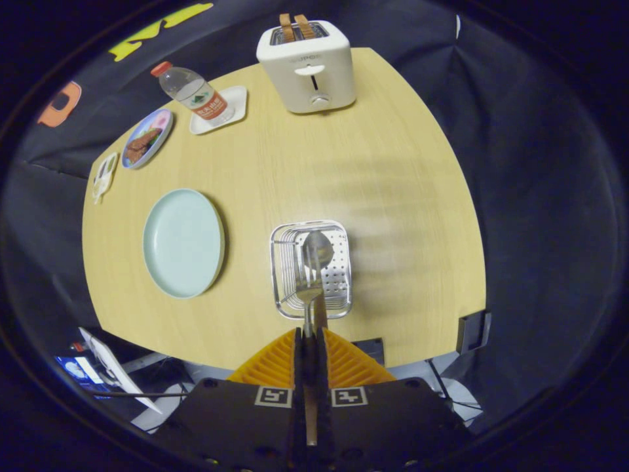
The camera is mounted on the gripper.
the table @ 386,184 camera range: 29.3 centimetres.
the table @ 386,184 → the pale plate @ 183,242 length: 35.9 centimetres.
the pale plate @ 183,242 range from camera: 32.8 centimetres.
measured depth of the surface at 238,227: 31.9 centimetres.
